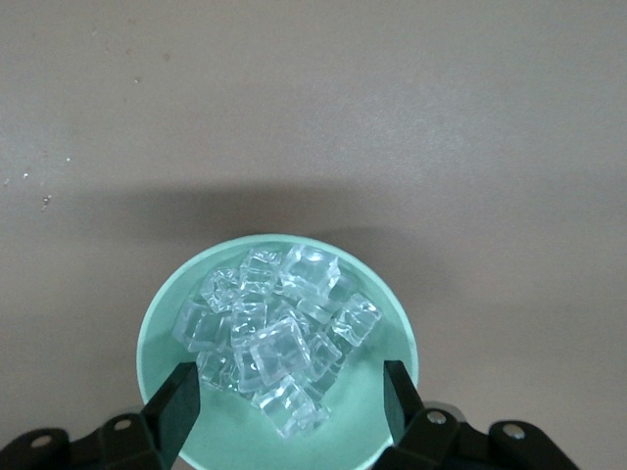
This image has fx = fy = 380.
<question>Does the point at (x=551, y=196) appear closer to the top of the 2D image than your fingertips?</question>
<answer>yes</answer>
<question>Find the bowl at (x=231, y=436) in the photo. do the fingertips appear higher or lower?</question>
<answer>higher</answer>
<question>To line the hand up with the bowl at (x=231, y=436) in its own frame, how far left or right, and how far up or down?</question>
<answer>left by 3.6 centimeters, then down by 5.8 centimeters</answer>
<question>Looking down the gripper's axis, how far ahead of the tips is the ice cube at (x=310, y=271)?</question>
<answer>about 3.4 centimeters</answer>
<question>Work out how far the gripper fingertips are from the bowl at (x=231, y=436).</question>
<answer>about 8.1 centimeters</answer>
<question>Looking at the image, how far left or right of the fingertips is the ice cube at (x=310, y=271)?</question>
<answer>right by 0.8 centimeters</answer>
